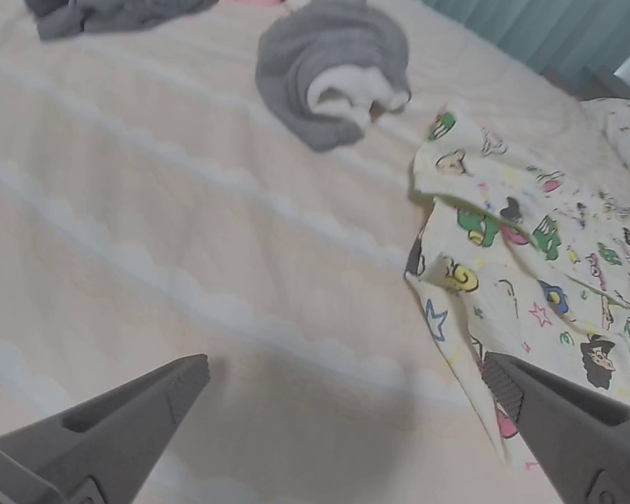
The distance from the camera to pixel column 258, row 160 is 0.200 metres.
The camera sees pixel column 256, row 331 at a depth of 0.142 metres.
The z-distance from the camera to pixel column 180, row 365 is 0.085 metres.
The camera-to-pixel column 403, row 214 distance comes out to 0.215 metres.
